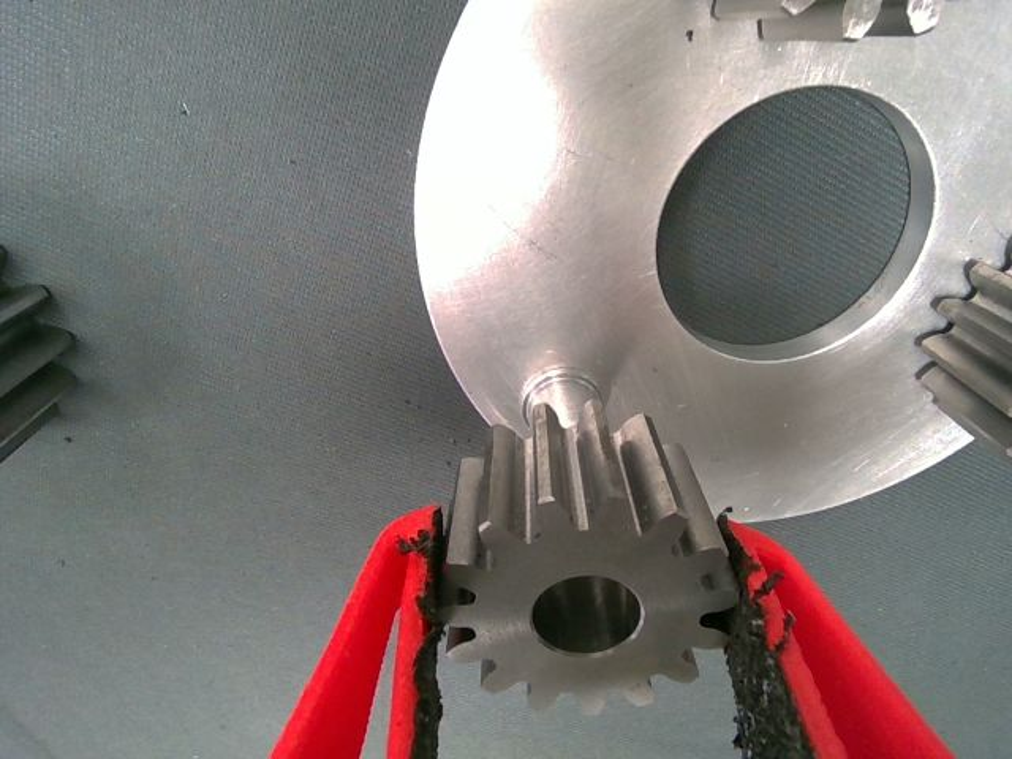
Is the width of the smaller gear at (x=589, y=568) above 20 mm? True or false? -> true
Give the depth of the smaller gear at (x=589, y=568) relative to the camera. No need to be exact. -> 8 cm.
